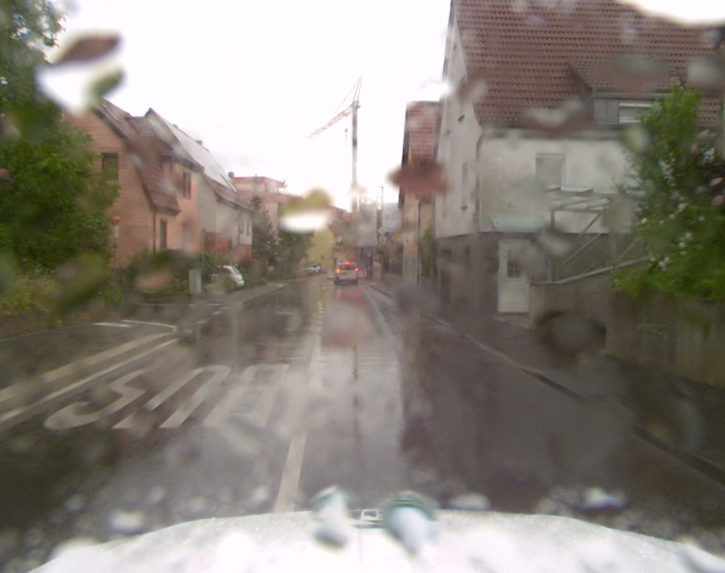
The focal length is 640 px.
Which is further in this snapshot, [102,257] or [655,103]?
[102,257]

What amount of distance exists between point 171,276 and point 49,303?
40.4 ft

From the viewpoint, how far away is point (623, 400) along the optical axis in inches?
260

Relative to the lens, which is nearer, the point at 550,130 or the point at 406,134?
the point at 550,130

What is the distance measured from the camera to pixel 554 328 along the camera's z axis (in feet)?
41.8

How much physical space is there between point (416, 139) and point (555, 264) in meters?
18.6

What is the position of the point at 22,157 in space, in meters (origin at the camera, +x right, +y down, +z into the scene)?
(-8.27, -3.12, 15.54)

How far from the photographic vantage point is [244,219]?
54.1 metres

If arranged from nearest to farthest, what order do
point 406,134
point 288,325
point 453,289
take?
point 453,289, point 406,134, point 288,325

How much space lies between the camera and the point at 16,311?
40.4 feet

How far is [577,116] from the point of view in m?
17.9

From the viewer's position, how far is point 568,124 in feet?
57.8

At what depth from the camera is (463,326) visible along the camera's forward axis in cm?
1460

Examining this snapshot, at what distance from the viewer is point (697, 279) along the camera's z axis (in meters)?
7.07

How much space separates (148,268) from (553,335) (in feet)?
62.2

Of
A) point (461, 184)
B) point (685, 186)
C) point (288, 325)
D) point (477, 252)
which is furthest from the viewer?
point (288, 325)

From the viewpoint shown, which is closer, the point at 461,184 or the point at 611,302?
the point at 611,302

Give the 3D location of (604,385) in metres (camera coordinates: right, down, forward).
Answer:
(2.79, 1.11, 7.37)

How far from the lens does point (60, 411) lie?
688 cm

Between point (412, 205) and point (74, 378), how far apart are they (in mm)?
28085

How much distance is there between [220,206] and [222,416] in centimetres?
3886

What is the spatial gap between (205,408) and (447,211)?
56.9 feet

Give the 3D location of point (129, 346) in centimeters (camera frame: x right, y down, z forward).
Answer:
(-403, 102, 1117)
